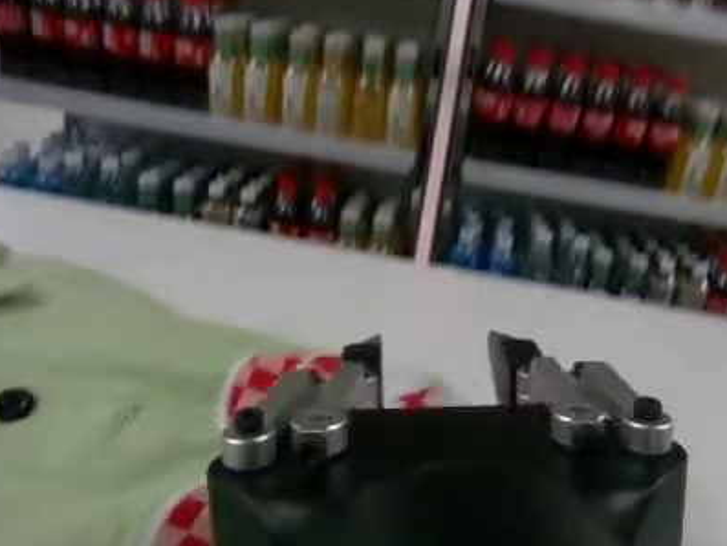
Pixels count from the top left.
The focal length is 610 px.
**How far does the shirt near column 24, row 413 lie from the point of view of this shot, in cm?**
approximately 24.7 centimeters

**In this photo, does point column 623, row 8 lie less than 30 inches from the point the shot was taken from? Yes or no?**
no

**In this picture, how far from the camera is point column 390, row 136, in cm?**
approximately 124.6 centimeters

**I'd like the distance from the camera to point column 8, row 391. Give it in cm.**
approximately 25.6 centimeters

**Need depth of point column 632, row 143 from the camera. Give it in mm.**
approximately 1178 millimeters

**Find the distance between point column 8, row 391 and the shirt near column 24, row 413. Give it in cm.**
approximately 1.5 centimeters

